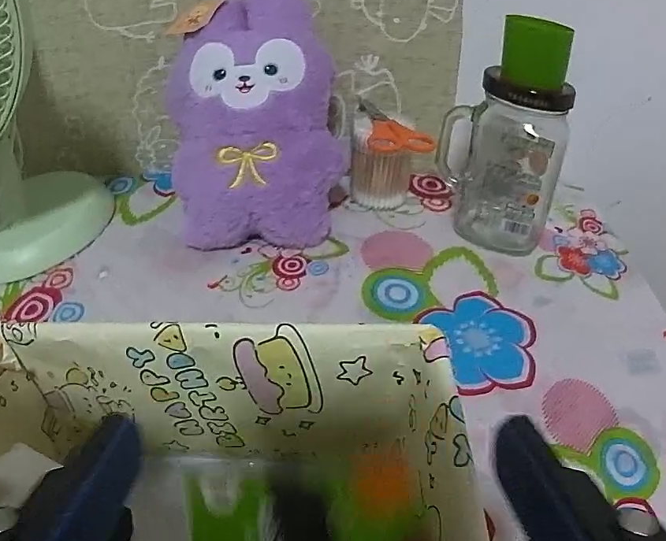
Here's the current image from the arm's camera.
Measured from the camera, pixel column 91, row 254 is 38 cm away.
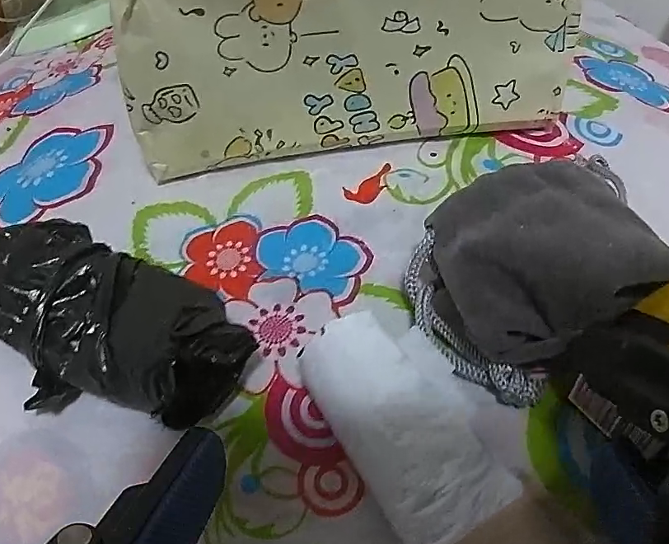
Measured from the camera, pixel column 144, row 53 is 17 cm away.
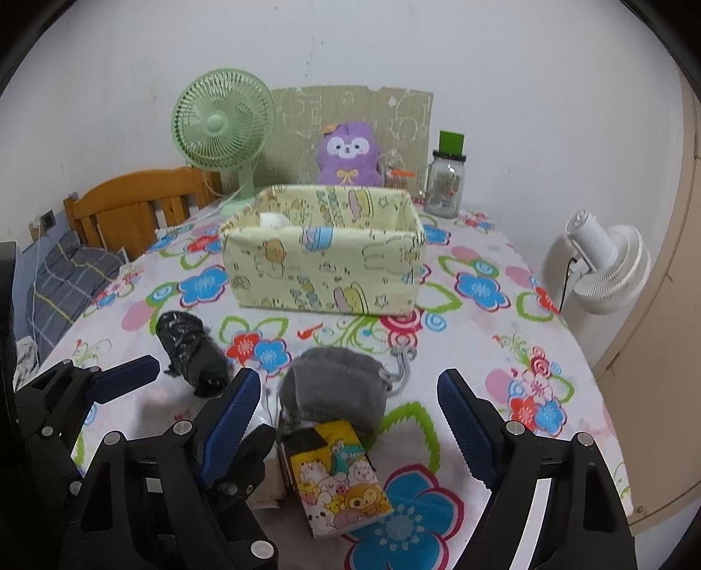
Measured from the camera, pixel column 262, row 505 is 12 cm away.
